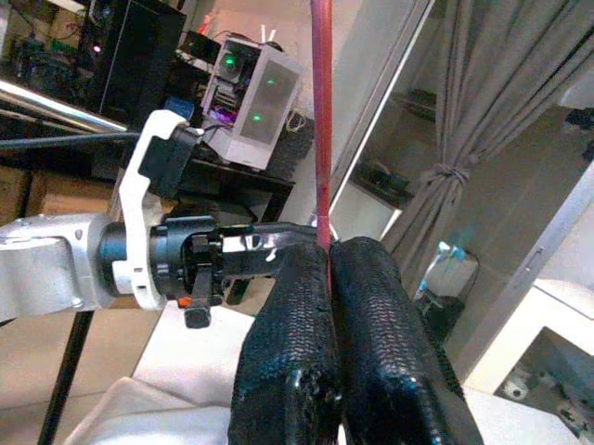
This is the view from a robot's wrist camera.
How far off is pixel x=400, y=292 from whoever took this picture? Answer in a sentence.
The camera is separated from pixel x=400, y=292 by 2.8 in.
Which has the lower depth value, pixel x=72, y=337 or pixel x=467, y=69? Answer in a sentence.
Comparing how far pixel x=72, y=337 and pixel x=467, y=69 are from the camera, the nearer is pixel x=72, y=337.
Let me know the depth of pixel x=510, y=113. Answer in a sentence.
Along the camera's viewing axis, pixel x=510, y=113 is 43.9 in out.
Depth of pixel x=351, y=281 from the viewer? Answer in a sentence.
Seen from the camera, pixel x=351, y=281 lies at a depth of 2.9 in.
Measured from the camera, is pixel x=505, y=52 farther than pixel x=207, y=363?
yes
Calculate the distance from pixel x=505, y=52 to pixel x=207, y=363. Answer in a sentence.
Measured point to point, pixel x=505, y=52 and pixel x=207, y=363 are 48.0 in apart.
